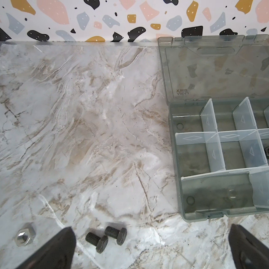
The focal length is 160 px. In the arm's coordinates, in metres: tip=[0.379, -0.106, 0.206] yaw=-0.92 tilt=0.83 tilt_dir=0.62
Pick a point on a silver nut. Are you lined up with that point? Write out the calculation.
Silver nut: at (25, 236)
Where the gripper would land if it went straight down: (147, 220)
Error right in the image: about -0.208 m
Error up in the image: about -0.022 m
Image right, in the arm's axes = (cos(yaw), sin(yaw)) = (cos(-0.92), sin(-0.92)) = (0.606, -0.796)
Image up, in the arm's axes = (-sin(yaw), cos(yaw)) = (0.796, 0.606)
Move = error right * image right + error up * image up = -0.208 * (0.606, -0.796) + (-0.022) * (0.796, 0.606) = (-0.144, 0.152) m
Goal = tip + move = (0.379, -0.106) + (-0.144, 0.152) = (0.235, 0.046) m
Distance to move = sqrt((-0.144)^2 + 0.152^2) = 0.209 m
Lined up (within 0.02 m)? 0.209 >= 0.02, so no
